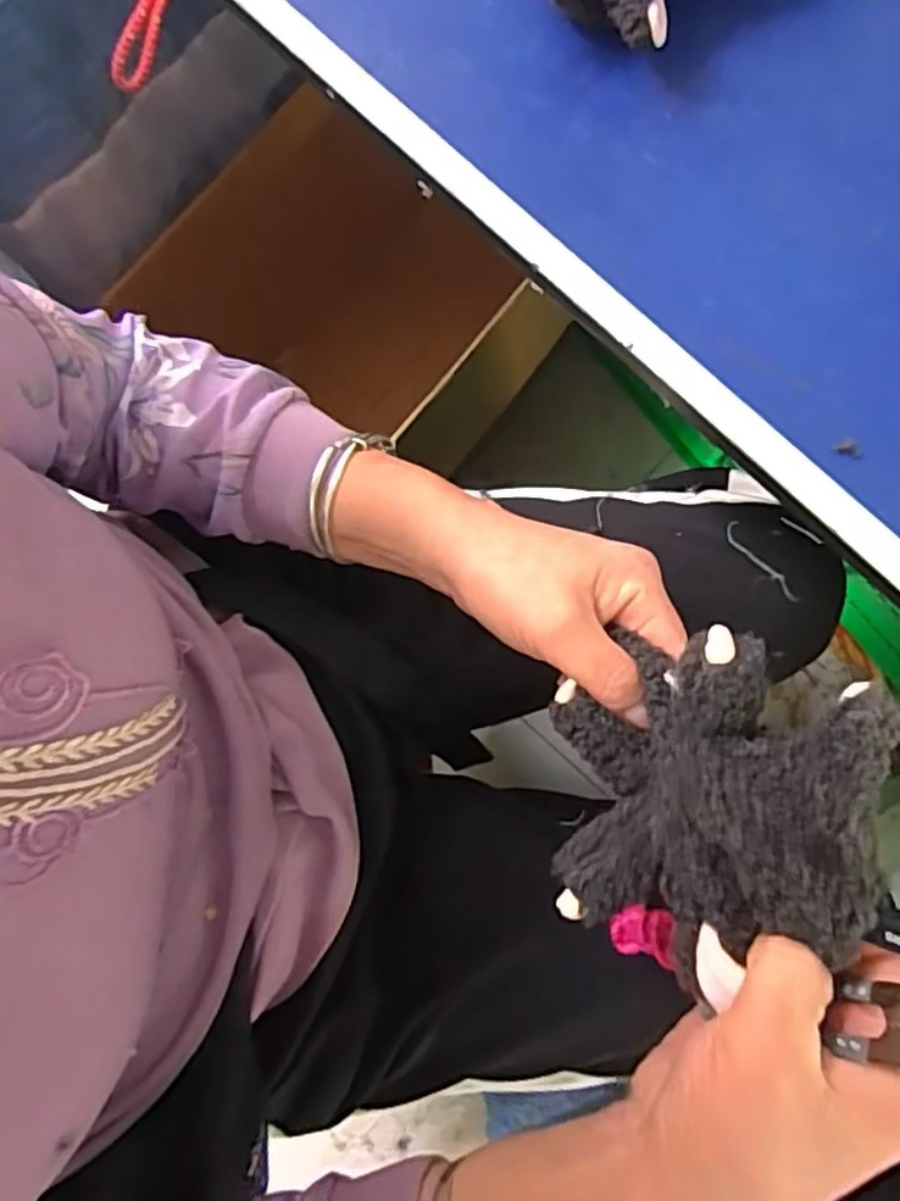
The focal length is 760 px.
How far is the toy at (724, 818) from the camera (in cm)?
28.7
